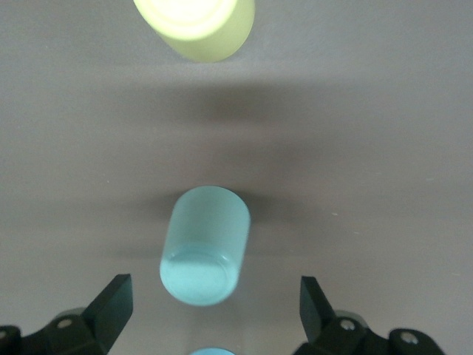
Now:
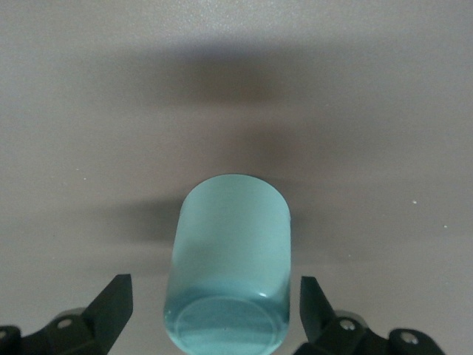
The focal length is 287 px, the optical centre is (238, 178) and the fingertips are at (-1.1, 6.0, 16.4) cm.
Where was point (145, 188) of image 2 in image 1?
[151, 189]
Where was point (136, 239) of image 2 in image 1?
[140, 226]
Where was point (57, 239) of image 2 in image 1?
[80, 225]
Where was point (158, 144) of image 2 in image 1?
[164, 157]
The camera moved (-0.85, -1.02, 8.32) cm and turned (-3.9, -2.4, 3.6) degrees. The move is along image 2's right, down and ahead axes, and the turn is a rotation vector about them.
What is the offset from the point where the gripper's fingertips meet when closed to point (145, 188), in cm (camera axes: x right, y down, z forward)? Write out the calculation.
In image 1: (151, 189)
Lens distortion: small
With the camera's turn undone = (151, 189) rotated by (3.9, 2.4, -3.6) degrees = (164, 174)
Disparity in x = 164 - 145 = 19 px
Pixels from centre = 164 - 238 = -74 px
Depth = (focal length × move right - pixels from centre × move ahead) / disparity = (287 × (-0.85) - (-74) × 8.32) / 19 = (-243.95 - (-615.68)) / 19 = 371.73 / 19 = 19.6 cm
Right of the camera = (x - centre x) × depth / focal length = (145 - 238) × 19.6 / 287 = -6.4 cm
Down from the camera = (y - centre y) × depth / focal length = (188 - 178) × 19.6 / 287 = 0.7 cm
Offset = (right, down, depth) - fingertips = (-6.4, 0.7, 19.6) - (-1.1, 6.0, 16.4) = (-5.3, -5.3, 3.2) cm
If I closed now, would that point be between the fingertips? no
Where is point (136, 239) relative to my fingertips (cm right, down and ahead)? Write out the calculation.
In image 1: (140, 226)
Lens distortion: small
With the camera's turn undone = (140, 226) rotated by (3.9, 2.4, -3.6) degrees = (157, 211)
Disparity in y = 211 - 239 = -28 px
Pixels from centre = 211 - 178 = 33 px
Depth = (focal length × move down - pixels from centre × move ahead) / disparity = (287 × (-1.02) - 33 × 8.32) / (-28) = (-292.74 - 274.56) / (-28) = -567.3 / (-28) = 20.3 cm
Right of the camera = (x - centre x) × depth / focal length = (136 - 238) × 20.3 / 287 = -7.2 cm
Down from the camera = (y - centre y) × depth / focal length = (239 - 178) × 20.3 / 287 = 4.3 cm
Offset = (right, down, depth) - fingertips = (-7.2, 4.3, 20.3) - (-1.1, 6.0, 16.4) = (-6.1, -1.7, 3.9) cm
If I closed now, would that point be between the fingertips? no
